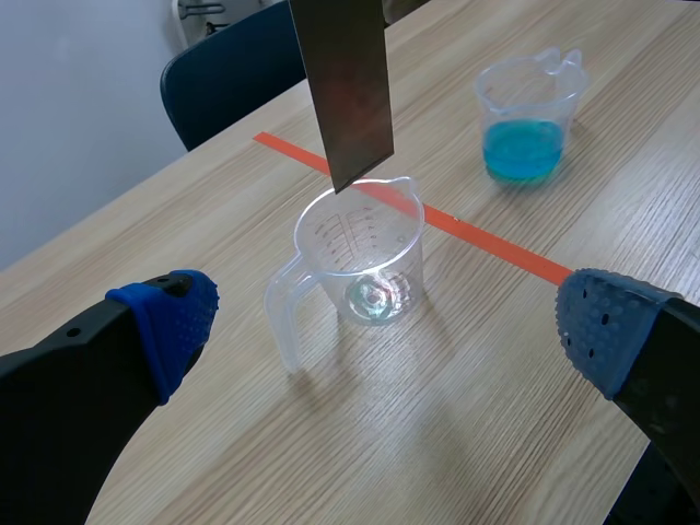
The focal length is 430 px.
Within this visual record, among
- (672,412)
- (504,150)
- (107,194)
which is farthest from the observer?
(107,194)

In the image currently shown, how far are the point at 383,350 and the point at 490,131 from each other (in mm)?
229

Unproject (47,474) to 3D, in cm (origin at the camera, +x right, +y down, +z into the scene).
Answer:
(-5.0, 3.3, 6.9)

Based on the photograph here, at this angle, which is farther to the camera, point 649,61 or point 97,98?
point 97,98

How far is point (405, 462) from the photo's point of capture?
27.9 cm

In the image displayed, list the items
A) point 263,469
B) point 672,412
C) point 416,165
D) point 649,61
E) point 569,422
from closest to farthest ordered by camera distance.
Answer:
point 672,412
point 569,422
point 263,469
point 416,165
point 649,61

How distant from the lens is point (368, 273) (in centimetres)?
28.5

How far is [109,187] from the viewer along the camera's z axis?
115.3 centimetres

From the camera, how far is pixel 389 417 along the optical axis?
0.985 ft

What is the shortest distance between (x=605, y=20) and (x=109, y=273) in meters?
0.730

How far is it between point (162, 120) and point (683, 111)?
1.486 m

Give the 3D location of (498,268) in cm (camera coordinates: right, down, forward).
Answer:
(12.2, -0.2, 36.2)

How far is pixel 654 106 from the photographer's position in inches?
17.95

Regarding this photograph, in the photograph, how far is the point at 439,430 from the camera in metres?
0.287

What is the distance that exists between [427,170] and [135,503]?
39.6 centimetres

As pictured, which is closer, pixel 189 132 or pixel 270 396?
pixel 270 396

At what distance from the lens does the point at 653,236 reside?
0.349 meters

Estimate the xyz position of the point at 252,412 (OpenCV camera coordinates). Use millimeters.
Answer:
(-76, 107, 324)

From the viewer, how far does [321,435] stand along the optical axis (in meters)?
0.301

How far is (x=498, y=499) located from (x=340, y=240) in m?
0.215

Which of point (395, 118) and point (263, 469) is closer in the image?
point (263, 469)

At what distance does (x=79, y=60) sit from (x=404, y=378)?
1294 millimetres

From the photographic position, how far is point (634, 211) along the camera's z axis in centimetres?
37.0
